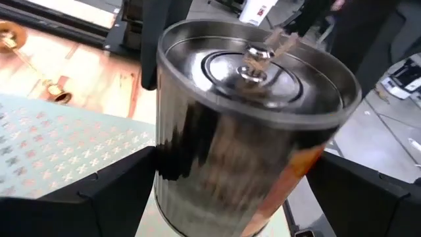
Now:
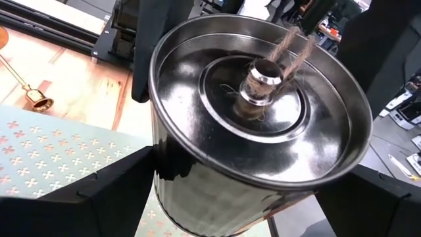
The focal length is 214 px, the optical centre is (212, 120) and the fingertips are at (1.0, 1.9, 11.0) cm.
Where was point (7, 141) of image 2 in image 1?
[36, 130]
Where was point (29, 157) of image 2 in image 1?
[56, 144]
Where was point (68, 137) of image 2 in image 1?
[89, 126]
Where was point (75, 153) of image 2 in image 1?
[98, 139]
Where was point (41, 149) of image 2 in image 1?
[66, 137]
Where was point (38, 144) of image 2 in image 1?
[63, 133]
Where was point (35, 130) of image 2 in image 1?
[59, 121]
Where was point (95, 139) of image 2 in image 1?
[114, 127]
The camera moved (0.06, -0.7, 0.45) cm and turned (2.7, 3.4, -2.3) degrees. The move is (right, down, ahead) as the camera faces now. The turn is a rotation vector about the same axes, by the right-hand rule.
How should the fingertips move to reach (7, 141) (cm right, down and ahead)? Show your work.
In image 1: (36, 130)
Lens distortion: small
Corrected for the turn = (36, 130) rotated by (-2.7, -3.4, 2.3) degrees = (13, 133)
Disparity in y = 133 - 141 = -8 px, too small to triangulate
Depth by eye ≈ 19.8 cm
Right of the camera ≈ -19.2 cm
Down from the camera ≈ 1.9 cm
From the fingertips = (right, down, depth) - fingertips = (-19.2, 1.9, 19.8) - (1.0, 1.9, 11.0) = (-20.2, 0.0, 8.8) cm
Would closing now pinch that exact spot? no
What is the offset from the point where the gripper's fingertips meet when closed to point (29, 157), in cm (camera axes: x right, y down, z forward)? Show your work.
In image 1: (56, 144)
Lens distortion: small
Corrected for the turn = (56, 144) rotated by (-2.7, -3.4, 2.3) degrees = (34, 149)
Disparity in y = 149 - 157 = -8 px, too small to triangulate
Depth by eye ≈ 19.7 cm
Right of the camera ≈ -17.1 cm
Down from the camera ≈ 3.5 cm
From the fingertips = (right, down, depth) - fingertips = (-17.1, 3.5, 19.7) - (1.0, 1.9, 11.0) = (-18.1, 1.6, 8.7) cm
Would closing now pinch that exact spot? no
